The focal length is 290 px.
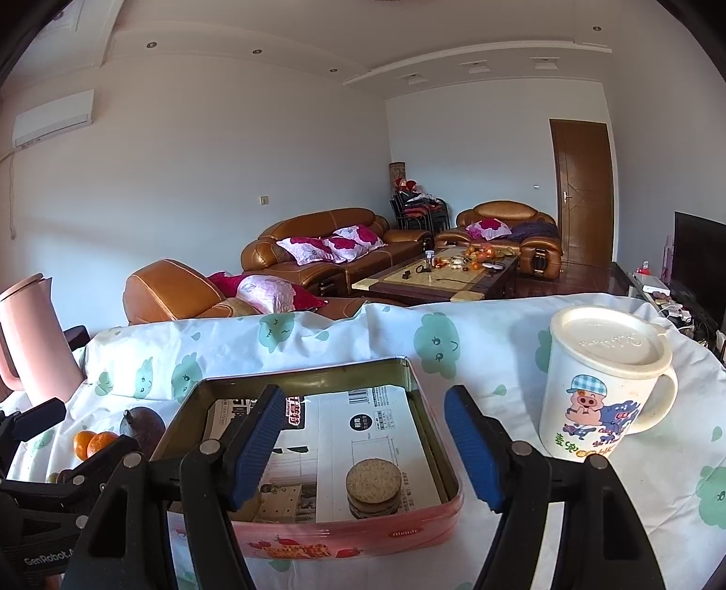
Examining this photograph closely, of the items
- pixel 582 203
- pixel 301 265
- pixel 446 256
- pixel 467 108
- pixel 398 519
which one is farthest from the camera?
pixel 467 108

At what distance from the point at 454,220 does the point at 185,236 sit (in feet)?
11.890

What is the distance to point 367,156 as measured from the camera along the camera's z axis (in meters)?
3.946

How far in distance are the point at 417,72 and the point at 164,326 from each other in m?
4.265

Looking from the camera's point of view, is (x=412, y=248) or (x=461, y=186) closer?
(x=412, y=248)

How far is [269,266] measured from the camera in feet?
7.923

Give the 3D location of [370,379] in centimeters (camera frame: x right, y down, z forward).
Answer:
(0.7, 7.6, 25.1)

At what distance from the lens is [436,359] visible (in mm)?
262

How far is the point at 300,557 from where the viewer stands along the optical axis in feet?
0.362

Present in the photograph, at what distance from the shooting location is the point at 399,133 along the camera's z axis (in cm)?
416.8

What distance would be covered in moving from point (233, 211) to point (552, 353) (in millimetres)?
2823

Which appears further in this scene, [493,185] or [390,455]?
[493,185]

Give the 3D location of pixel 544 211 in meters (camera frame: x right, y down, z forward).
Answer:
(2.514, -1.211, 3.317)

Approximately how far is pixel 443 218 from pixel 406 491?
14.074 ft

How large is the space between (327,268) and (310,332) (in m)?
1.993

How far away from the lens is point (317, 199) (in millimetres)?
3308

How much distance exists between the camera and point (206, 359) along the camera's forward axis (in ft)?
0.941

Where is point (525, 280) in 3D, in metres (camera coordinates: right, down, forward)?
(1.753, -0.176, 2.766)

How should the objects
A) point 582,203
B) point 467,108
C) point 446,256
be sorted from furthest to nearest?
1. point 467,108
2. point 582,203
3. point 446,256

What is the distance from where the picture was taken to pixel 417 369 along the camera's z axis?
262mm

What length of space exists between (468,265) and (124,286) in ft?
8.673

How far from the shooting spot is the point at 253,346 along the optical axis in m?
0.293

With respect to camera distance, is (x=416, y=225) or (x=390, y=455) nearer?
(x=390, y=455)
